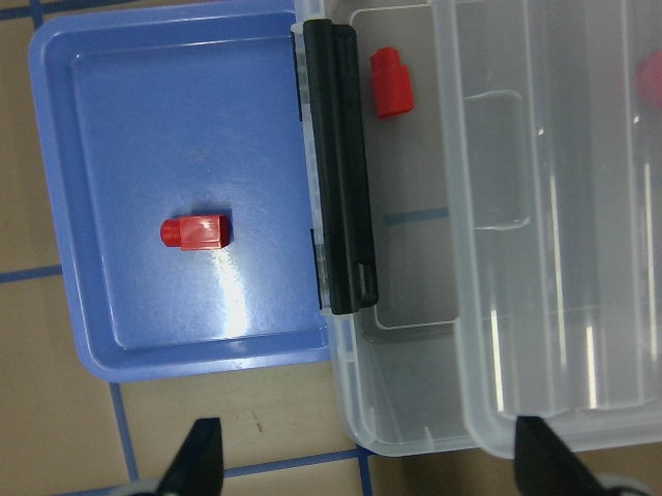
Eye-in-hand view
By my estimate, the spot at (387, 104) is 16.8 in from the camera.
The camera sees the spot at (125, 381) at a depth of 18.2 in.
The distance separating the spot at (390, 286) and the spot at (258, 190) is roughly 6.4 in.
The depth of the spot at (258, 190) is 18.4 in.
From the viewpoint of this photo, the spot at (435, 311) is 19.1 in away.
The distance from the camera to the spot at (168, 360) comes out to 18.4 in.
